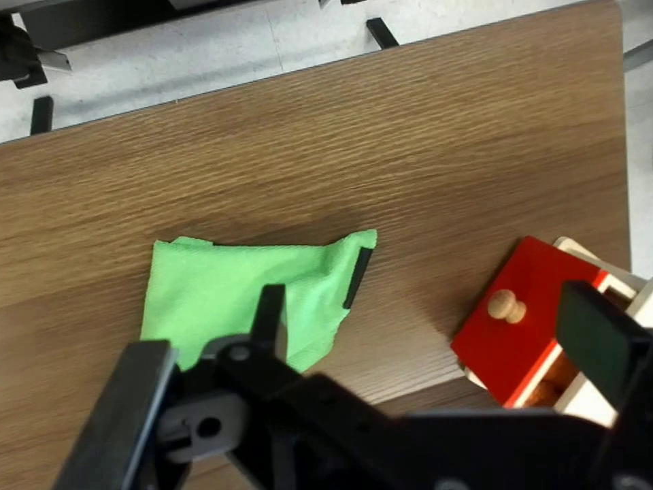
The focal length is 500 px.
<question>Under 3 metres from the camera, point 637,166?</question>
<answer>Yes</answer>
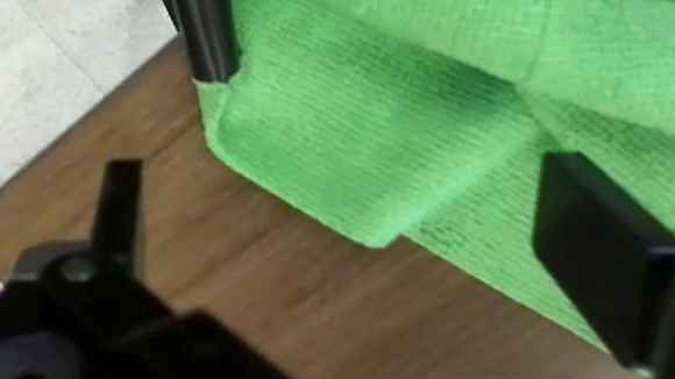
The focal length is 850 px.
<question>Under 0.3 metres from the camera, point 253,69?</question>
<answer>Yes</answer>
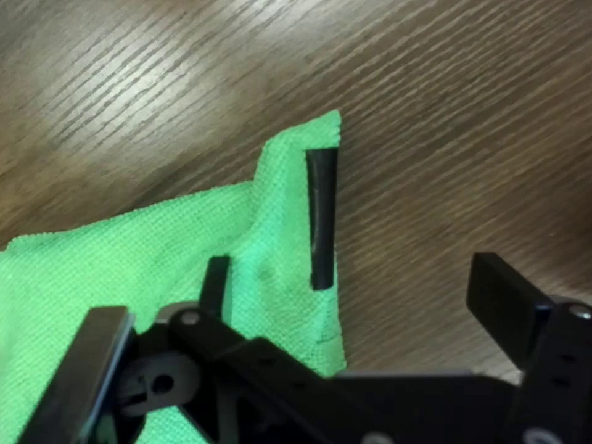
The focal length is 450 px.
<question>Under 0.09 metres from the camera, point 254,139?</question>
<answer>No</answer>
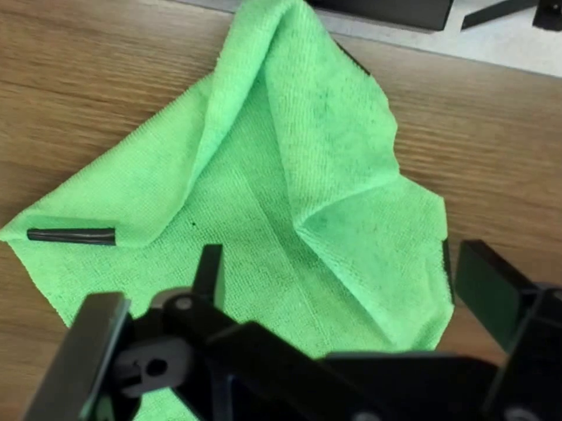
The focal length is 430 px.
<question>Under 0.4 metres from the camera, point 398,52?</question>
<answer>Yes</answer>
